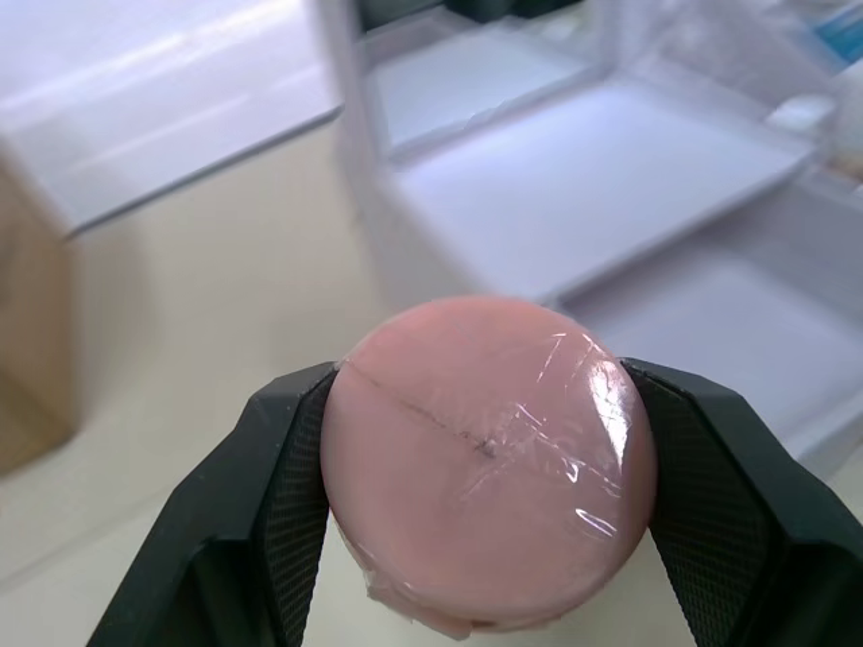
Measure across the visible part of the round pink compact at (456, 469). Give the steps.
Actual size ≈ 4.9 cm
Endpoints: (329, 498), (648, 427)
Apparent size = sqrt((648 - 329)^2 + (498 - 427)^2) = 327 px
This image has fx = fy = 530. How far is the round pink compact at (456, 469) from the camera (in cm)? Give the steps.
Distance from the camera = focal length * actual size / apparent size = 530 * 4.9 / 327 = 7.9 cm
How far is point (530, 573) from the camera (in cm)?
6.9
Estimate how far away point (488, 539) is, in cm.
7.2
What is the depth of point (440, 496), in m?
0.074
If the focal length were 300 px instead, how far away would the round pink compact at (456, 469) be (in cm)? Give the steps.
Distance from the camera = focal length * actual size / apparent size = 300 * 4.9 / 327 = 4.5 cm
